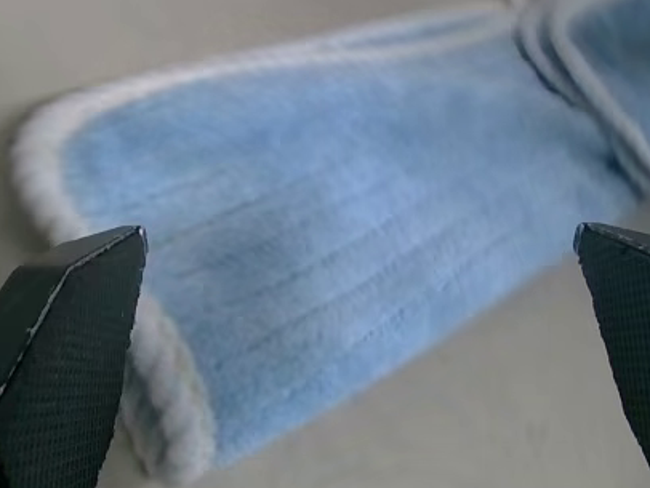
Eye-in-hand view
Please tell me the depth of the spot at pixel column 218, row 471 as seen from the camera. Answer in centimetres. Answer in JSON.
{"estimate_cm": 14.4}

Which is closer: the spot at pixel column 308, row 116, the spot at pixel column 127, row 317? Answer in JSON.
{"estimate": "spot at pixel column 127, row 317"}

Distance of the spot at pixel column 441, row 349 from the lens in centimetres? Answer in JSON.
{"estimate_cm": 18.7}

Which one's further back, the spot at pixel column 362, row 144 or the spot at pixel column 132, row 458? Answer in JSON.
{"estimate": "spot at pixel column 362, row 144"}

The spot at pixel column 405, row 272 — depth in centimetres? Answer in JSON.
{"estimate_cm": 18.5}

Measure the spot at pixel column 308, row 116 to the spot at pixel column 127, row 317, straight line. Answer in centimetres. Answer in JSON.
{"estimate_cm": 11.2}

